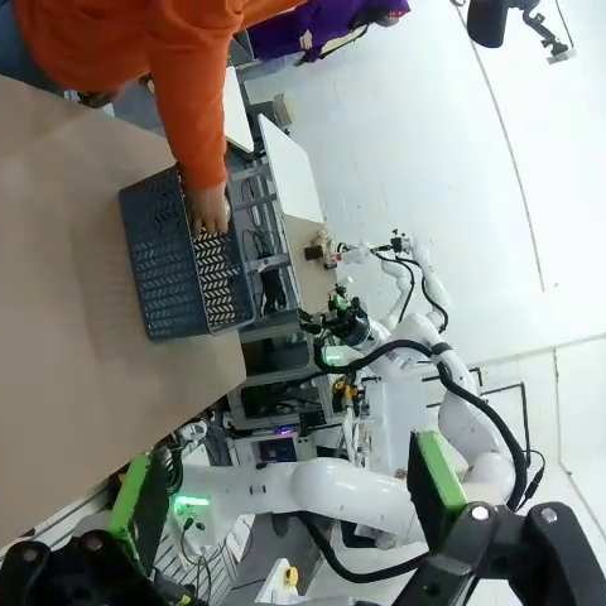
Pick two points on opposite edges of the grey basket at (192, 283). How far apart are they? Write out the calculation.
Physical size ≈ 27.7 cm
Opposite edges: (165, 170), (204, 333)
Apparent size = √((204 − 165)² + (333 − 170)²) = 168 px
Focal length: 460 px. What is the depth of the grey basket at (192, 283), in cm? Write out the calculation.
Distance = focal length × physical size ÷ apparent size = 460 × 27.7 ÷ 168 = 75.8 cm
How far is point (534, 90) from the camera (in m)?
3.422
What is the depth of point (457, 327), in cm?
404.8
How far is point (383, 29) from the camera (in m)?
3.886
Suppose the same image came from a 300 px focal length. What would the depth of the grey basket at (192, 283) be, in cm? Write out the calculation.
Distance = focal length × physical size ÷ apparent size = 300 × 27.7 ÷ 168 = 49.5 cm
